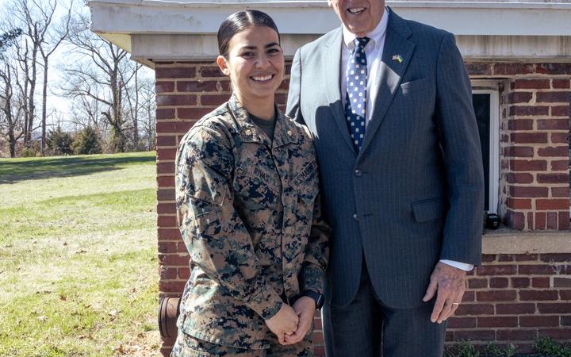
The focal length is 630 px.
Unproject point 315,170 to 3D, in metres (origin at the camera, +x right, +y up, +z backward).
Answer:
(0.11, 0.03, -2.32)

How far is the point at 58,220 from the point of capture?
37.5 feet

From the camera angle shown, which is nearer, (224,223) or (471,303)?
(224,223)

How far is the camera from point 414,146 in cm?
227

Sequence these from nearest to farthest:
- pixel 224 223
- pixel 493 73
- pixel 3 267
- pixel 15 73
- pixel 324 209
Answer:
1. pixel 224 223
2. pixel 324 209
3. pixel 493 73
4. pixel 3 267
5. pixel 15 73

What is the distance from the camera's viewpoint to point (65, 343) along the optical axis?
4.84m

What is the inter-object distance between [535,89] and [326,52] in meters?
2.24

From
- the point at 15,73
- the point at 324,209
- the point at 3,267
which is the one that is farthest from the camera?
the point at 15,73

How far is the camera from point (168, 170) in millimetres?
4143

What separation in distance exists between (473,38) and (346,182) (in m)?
2.18

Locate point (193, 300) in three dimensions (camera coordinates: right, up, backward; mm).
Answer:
(-310, -413, -2171)

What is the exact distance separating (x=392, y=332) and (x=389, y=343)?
48mm

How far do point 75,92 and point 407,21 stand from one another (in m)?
42.8

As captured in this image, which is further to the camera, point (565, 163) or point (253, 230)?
point (565, 163)

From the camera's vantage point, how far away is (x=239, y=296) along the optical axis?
209 centimetres

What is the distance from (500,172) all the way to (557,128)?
0.50 m

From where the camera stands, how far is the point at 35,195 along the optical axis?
49.9ft

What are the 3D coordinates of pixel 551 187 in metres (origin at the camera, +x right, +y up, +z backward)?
(1.81, -0.06, -4.19)

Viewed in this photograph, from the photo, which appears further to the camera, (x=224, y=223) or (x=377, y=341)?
(x=377, y=341)

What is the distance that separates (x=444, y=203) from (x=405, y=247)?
236 millimetres

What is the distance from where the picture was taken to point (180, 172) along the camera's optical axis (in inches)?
82.5

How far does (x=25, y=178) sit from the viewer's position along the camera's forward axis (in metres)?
19.8

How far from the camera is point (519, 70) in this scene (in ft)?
13.6
